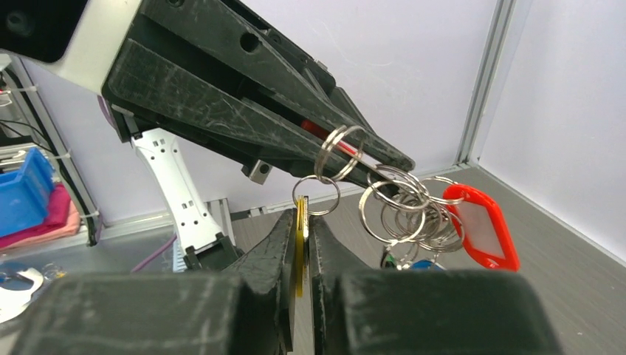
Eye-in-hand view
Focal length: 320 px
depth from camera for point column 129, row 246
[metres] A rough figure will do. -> 0.69 metres
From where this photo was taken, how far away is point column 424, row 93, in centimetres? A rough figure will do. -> 83 centimetres
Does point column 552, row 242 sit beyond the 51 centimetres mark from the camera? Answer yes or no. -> Yes
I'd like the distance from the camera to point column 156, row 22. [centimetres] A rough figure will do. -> 13 centimetres
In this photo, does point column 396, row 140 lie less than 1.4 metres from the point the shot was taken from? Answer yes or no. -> Yes
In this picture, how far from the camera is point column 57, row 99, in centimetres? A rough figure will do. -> 58 centimetres
